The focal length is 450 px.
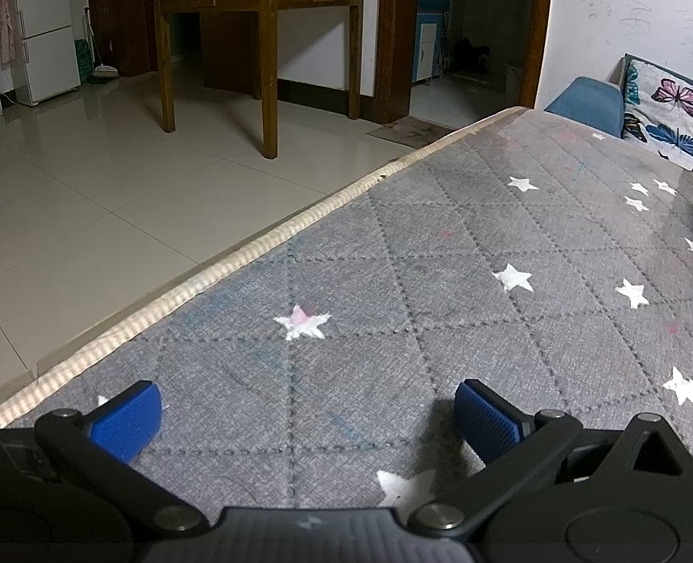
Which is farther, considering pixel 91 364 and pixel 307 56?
pixel 307 56

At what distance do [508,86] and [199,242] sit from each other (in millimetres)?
2701

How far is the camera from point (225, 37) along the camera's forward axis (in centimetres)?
264.7

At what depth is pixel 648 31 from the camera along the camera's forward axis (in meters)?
1.369

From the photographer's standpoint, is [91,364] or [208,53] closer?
[91,364]

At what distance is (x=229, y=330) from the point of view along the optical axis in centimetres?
18.7

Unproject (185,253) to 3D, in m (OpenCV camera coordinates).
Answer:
(-0.498, -0.087, 1.337)

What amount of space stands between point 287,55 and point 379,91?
2.191ft

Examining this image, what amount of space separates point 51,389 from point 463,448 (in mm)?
161

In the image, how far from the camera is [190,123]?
2317mm

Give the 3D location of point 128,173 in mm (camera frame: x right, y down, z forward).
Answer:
(-948, -475, 1775)

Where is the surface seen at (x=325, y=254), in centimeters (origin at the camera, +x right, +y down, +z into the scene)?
(-1.1, -1.4, 23.4)

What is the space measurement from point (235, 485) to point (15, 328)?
1.251m

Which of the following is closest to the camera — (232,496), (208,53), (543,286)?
(232,496)

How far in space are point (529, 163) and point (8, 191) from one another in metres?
2.188

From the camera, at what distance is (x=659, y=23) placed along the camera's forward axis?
131.9 cm

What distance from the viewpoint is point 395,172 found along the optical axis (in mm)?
318

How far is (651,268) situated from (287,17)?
2651mm

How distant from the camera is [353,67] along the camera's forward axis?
7.428 feet

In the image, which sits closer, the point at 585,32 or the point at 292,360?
the point at 292,360

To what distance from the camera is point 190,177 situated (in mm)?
1753

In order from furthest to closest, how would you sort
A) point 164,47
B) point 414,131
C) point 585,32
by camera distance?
point 414,131
point 164,47
point 585,32

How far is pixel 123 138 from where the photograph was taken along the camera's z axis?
2.143 meters
